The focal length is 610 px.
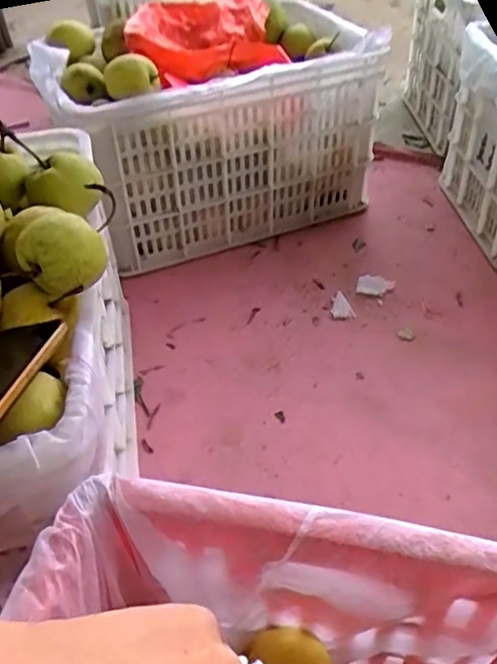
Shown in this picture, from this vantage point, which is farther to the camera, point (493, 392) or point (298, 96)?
point (298, 96)

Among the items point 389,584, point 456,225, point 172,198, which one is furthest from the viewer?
point 456,225

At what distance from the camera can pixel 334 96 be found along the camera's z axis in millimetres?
978

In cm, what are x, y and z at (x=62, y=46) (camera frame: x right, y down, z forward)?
(-29.4, -44.9, 97.8)

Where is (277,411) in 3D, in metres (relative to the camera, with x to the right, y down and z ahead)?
(0.038, 0.106, 0.806)

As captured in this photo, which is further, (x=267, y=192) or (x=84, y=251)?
(x=267, y=192)

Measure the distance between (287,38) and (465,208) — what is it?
45.1 centimetres

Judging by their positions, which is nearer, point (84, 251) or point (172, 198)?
point (84, 251)

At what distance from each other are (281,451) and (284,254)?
0.413 m

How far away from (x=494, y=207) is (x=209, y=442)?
612 millimetres

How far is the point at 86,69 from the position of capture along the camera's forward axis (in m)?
0.917

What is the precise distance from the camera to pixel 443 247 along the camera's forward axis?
1.048m

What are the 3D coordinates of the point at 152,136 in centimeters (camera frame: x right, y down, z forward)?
(-14.0, -28.5, 90.4)

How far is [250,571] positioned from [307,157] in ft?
2.554

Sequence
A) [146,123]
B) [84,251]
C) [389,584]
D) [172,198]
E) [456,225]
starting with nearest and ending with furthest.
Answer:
[389,584] < [84,251] < [146,123] < [172,198] < [456,225]

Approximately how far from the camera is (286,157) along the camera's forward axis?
1.013m

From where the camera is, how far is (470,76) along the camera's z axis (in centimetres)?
100.4

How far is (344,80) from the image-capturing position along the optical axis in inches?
37.98

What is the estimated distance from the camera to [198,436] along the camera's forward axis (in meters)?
0.780

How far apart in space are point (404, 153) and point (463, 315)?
489mm

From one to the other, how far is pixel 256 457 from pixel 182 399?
14.4 cm

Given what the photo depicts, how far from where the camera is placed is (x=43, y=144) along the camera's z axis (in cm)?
79.3

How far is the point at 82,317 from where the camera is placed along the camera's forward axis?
546 mm
